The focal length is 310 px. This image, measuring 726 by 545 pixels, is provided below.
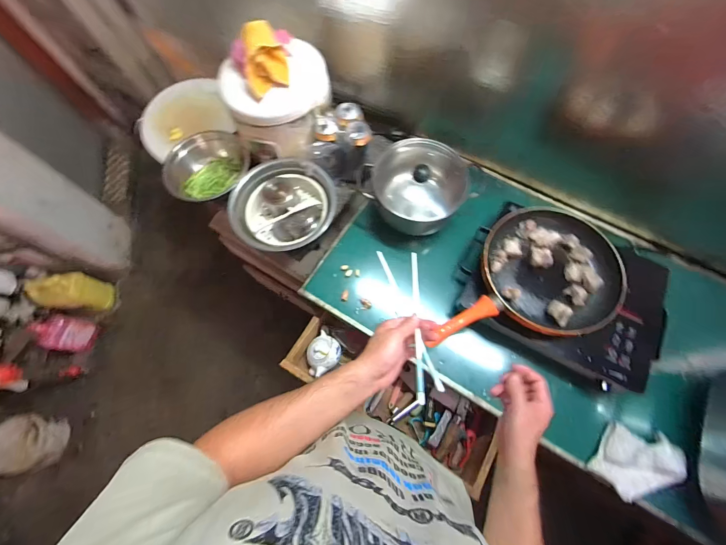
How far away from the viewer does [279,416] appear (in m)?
0.39

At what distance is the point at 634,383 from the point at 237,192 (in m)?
0.98

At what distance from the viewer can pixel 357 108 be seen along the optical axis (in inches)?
30.54

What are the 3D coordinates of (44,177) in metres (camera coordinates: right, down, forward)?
(-1.262, -0.376, 1.227)

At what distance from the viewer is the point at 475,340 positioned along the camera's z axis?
2.759ft

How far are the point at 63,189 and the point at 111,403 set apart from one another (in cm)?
101.0

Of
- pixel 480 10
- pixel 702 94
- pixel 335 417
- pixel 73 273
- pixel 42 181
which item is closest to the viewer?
pixel 335 417

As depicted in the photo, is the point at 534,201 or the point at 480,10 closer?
the point at 480,10

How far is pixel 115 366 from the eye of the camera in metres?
1.55

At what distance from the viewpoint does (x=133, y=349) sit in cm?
157.7

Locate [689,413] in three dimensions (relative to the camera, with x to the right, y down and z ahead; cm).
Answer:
(70.2, 30.2, 66.4)

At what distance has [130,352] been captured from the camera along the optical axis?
1572 millimetres

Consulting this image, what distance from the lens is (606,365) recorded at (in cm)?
64.5

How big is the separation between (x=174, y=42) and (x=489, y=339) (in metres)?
1.59

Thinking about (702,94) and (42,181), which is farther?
(42,181)

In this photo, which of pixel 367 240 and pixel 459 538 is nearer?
pixel 459 538

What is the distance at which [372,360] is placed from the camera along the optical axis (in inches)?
17.00

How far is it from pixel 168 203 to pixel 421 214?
1.70 meters

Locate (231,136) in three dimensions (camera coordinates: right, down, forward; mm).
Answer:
(-373, -384, 875)

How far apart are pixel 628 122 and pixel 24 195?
79.91 inches

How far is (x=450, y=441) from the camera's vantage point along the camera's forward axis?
75.8 cm

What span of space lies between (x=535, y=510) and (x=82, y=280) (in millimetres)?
1825

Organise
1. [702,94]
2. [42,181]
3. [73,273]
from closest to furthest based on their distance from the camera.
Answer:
[702,94] → [42,181] → [73,273]
